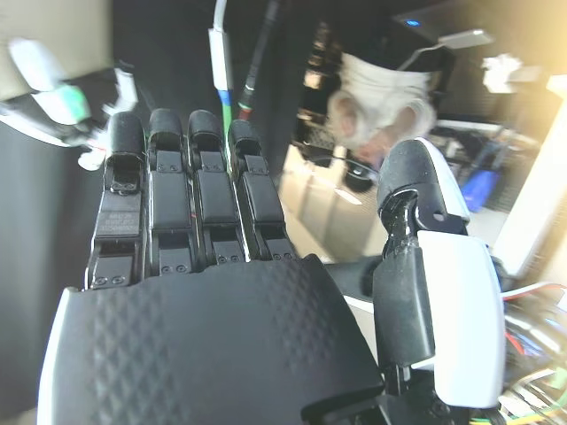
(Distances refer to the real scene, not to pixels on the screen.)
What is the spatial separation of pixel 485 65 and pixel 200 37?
0.85 m

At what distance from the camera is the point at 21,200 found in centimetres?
50.3

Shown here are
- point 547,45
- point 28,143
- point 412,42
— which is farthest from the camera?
point 412,42

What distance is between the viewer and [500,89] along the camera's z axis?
90.5cm

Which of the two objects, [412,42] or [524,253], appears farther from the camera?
[412,42]

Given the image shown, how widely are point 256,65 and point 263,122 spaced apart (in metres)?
0.16

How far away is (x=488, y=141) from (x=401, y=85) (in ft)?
1.88

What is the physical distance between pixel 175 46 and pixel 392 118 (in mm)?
991

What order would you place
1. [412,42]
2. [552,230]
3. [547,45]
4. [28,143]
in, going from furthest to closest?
[412,42] > [547,45] > [28,143] > [552,230]

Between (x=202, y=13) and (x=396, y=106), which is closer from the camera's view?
(x=202, y=13)

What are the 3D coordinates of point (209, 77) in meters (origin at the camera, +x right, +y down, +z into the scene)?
(-0.189, -0.377, 0.694)

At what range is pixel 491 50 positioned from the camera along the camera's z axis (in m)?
0.76

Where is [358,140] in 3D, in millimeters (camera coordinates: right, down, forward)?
(356, -435, 1384)

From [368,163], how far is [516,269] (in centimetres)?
114.5

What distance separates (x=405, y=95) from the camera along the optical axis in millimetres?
1231

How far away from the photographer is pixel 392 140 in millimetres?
1273

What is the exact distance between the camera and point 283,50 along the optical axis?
2.677 ft

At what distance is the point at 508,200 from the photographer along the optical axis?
4.839ft

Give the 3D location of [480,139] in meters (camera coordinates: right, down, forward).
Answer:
(0.982, -0.452, 1.385)

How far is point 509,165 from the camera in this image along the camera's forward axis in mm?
1405

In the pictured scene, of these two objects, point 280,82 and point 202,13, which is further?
point 280,82

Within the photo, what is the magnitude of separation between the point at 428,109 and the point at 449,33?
1.842 feet

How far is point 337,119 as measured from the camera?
137.3 cm
